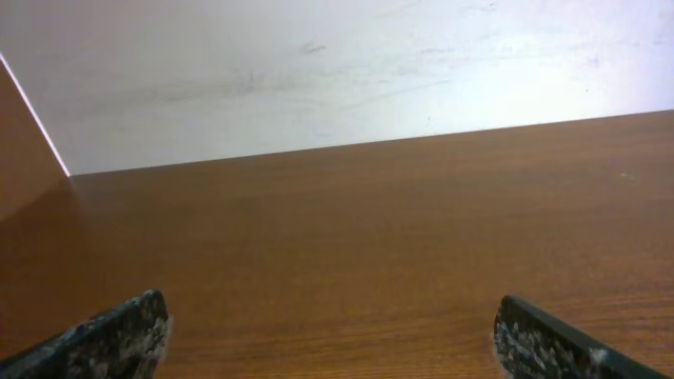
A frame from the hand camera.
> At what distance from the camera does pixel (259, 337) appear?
About 11.5 in.
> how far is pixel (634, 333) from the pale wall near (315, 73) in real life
About 19.9 in.
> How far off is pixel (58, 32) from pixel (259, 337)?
About 23.1 in.
